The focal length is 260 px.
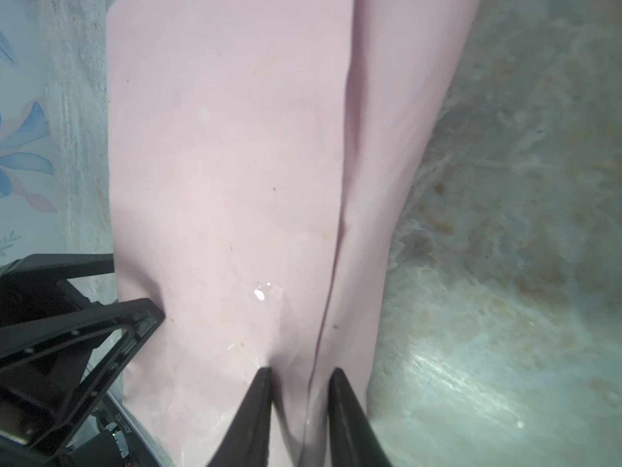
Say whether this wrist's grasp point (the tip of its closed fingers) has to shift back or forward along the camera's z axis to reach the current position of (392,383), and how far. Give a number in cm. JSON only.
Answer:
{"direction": "forward", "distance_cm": 5.6}

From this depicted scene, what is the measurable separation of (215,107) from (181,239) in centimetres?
5.2

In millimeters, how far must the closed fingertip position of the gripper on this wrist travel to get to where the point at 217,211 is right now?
66

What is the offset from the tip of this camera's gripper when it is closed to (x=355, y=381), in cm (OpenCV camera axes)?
(2.8, 2.2, 4.3)

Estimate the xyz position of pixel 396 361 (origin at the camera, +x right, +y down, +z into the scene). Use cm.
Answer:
(4.7, 6.6, 14.7)

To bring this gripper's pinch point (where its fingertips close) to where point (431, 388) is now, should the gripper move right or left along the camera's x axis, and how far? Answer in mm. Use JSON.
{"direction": "right", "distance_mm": 68}

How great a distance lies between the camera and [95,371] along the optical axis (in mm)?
122

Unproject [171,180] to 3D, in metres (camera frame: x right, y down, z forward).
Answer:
(-0.059, -0.021, 0.107)

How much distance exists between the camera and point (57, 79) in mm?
364

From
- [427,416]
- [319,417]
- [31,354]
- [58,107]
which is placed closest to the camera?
[319,417]

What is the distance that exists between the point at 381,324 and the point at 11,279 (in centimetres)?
20.2

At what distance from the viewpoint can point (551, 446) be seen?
115mm

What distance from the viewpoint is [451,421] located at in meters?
0.14

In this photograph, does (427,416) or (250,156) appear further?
(427,416)

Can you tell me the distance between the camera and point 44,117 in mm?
458

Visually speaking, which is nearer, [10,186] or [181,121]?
[181,121]

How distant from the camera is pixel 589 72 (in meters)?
0.10

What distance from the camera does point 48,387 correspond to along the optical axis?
118mm

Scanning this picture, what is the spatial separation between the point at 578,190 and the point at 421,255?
2.33 inches

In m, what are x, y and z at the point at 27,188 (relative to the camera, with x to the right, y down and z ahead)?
(-0.522, -0.078, 0.457)

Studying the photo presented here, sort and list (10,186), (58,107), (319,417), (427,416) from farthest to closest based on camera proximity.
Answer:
(10,186)
(58,107)
(427,416)
(319,417)

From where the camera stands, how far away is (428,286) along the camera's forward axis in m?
0.13

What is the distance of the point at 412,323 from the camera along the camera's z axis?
0.14m

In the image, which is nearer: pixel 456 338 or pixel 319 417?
pixel 319 417

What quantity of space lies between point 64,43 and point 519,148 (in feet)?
1.69

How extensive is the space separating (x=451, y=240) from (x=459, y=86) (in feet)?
0.20

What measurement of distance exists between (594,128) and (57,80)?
0.57 metres
